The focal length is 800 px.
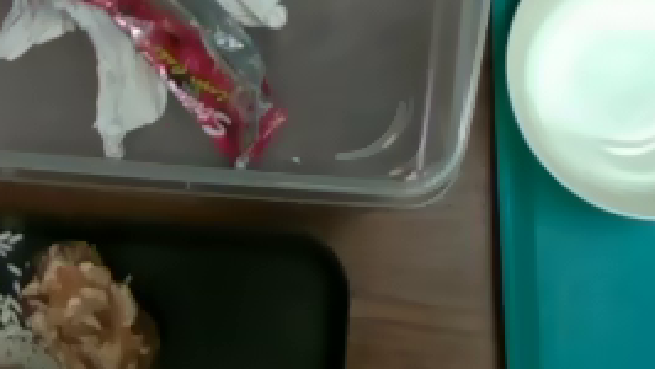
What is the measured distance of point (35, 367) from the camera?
355 mm

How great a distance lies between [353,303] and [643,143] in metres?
0.146

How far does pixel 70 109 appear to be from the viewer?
1.189 feet

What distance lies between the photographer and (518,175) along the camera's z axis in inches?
13.49

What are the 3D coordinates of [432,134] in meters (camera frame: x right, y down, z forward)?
(0.046, -0.022, 0.346)

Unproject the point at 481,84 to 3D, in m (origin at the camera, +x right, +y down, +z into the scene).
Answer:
(0.069, -0.044, 0.347)

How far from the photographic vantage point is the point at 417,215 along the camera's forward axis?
35.1cm

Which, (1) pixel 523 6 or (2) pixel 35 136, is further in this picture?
(2) pixel 35 136

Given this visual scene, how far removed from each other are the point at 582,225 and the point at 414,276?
0.252 ft

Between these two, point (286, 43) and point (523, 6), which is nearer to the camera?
point (523, 6)

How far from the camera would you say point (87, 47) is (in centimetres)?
36.4

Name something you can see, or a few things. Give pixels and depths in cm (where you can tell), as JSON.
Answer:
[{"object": "red-and-white wrapper", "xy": [153, 35], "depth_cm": 33.8}, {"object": "black tray", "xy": [254, 328], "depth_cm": 35.2}, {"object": "clear tub", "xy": [464, 8]}]

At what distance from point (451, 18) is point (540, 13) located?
4.0 cm

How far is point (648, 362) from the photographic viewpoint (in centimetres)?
33.5

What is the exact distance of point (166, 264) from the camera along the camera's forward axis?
35.8 centimetres

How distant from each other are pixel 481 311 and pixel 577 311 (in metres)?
0.042

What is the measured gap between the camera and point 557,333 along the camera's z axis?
339 millimetres
